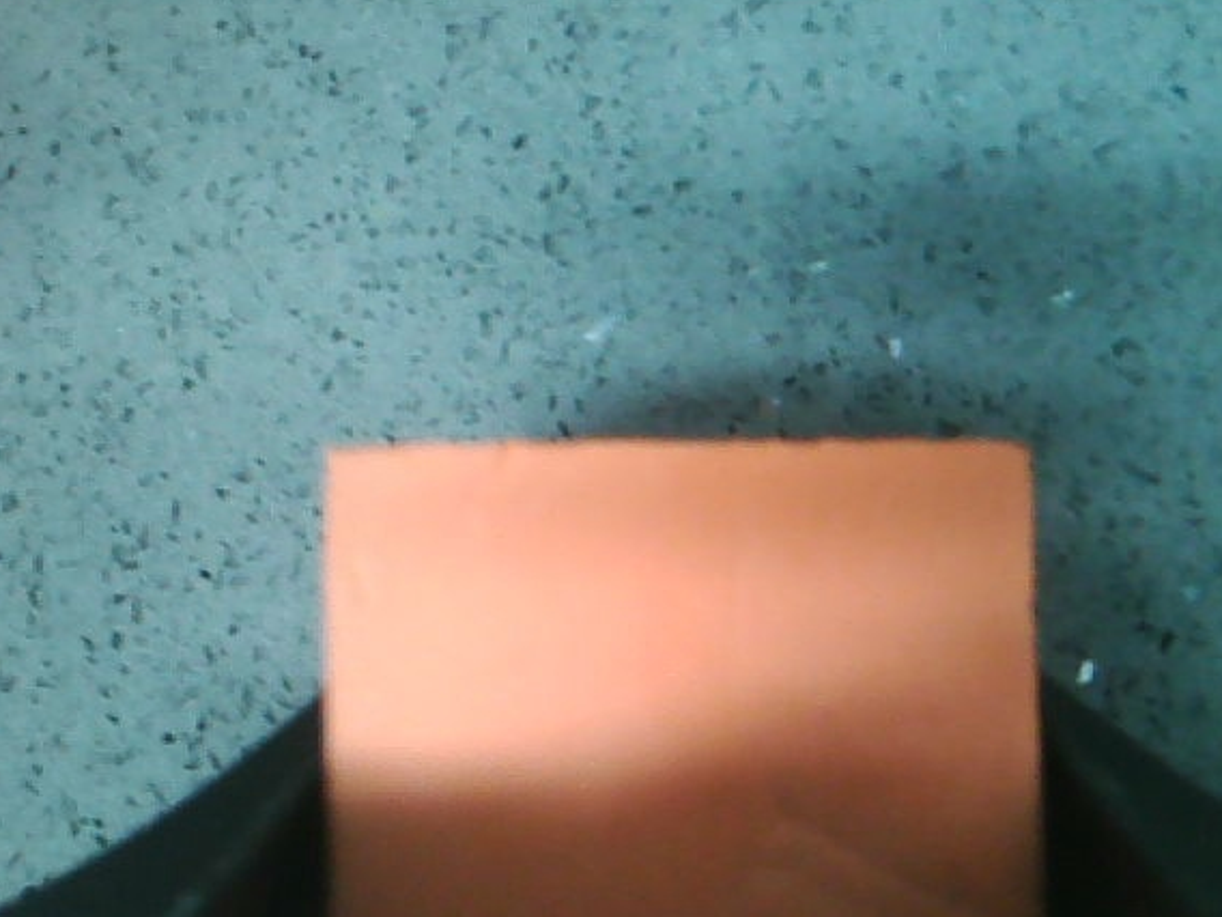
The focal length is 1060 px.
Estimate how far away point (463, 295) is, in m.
0.164
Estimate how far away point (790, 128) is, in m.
0.165
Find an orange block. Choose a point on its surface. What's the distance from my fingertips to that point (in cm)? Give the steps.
Where the fingertips would meet: pixel (699, 718), depth ≈ 11.7 cm
Orange block: pixel (683, 704), depth ≈ 8.8 cm
Forward = object depth - fingertip depth = 8.8 - 11.7 = -2.9 cm
Right of the fingertips ≈ -0.2 cm
Down from the fingertips ≈ -0.9 cm
Total distance = sqrt(forward^2 + right^2 + down^2) = sqrt((-2.9)^2 + (-0.2)^2 + (-0.9)^2) = 3.0 cm
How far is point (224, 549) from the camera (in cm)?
16.0
